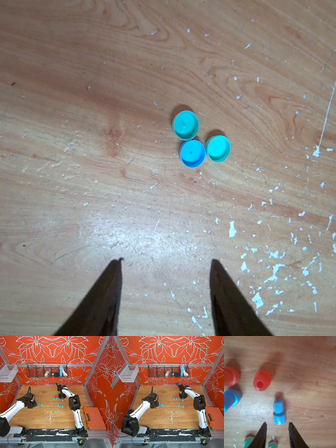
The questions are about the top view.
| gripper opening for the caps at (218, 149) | 27 mm |
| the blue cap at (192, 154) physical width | 28 mm |
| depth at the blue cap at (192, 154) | 194 mm |
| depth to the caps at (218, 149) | 199 mm |
